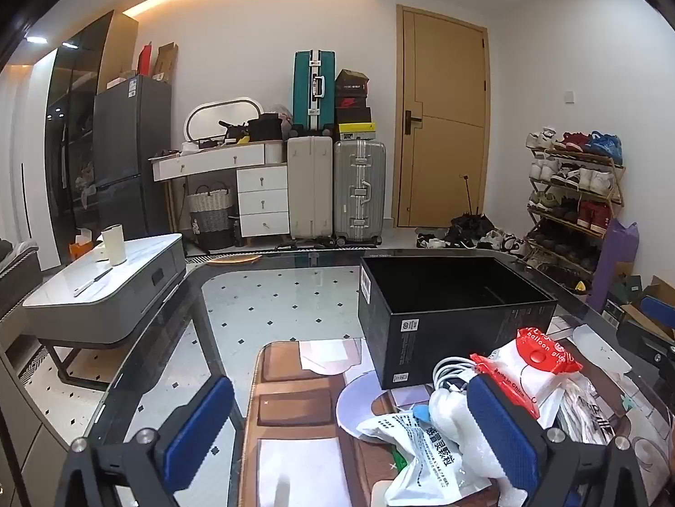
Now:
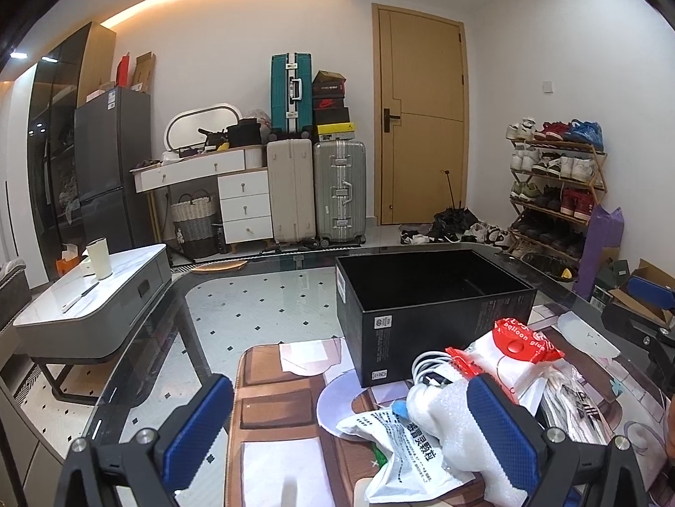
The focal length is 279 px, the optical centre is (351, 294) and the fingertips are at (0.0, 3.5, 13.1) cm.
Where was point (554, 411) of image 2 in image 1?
[569, 422]
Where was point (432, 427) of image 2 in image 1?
[454, 433]
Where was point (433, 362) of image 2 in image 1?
[455, 368]
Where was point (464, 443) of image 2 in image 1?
[485, 449]
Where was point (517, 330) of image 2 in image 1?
[539, 340]
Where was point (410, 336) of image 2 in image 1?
[433, 340]
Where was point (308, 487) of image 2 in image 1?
[325, 487]
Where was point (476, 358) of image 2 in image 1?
[500, 366]
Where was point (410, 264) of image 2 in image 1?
[434, 268]
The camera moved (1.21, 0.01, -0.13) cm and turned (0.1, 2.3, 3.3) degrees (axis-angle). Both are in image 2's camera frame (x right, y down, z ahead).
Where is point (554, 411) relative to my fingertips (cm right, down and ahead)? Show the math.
Same point in image 1: (569, 422)
Lens distortion: too large to triangulate
Estimated depth ≈ 14.6 cm
Right of the camera ≈ 14.4 cm
Down from the camera ≈ 8.3 cm
From the fingertips = (right, down, depth) - fingertips = (14.4, 8.3, 14.6) - (0.0, 3.5, 13.1) = (14.4, 4.8, 1.5) cm
Between the fingers? no
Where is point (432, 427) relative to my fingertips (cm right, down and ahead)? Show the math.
Same point in image 1: (454, 433)
Lens distortion: too large to triangulate
Estimated depth ≈ 14.9 cm
Right of the camera ≈ 4.9 cm
Down from the camera ≈ 8.0 cm
From the fingertips = (right, down, depth) - fingertips = (4.9, 8.0, 14.9) - (0.0, 3.5, 13.1) = (4.9, 4.5, 1.8) cm
Between the fingers? no
